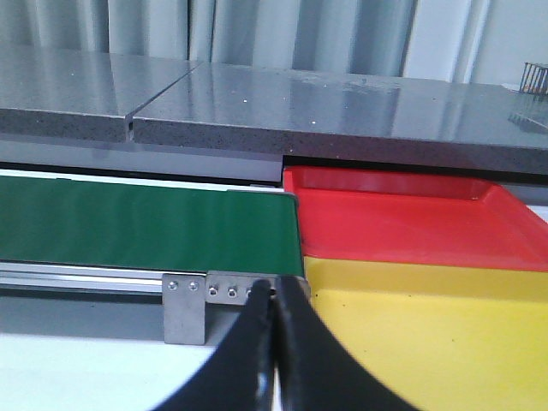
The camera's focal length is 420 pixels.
The bright yellow tray @ (454, 337) is fixed in place; which horizontal direction should the long glossy green conveyor belt @ (56, 220) be shifted to reach it?
=> right
Can you tell me whether moving the gripper 0.42 meters forward would leave its fingertips short of the long glossy green conveyor belt @ (56, 220)? (yes/no)
=> no
in the picture, is the bright yellow tray @ (454, 337) down or up relative to the long glossy green conveyor belt @ (56, 220)?
=> down
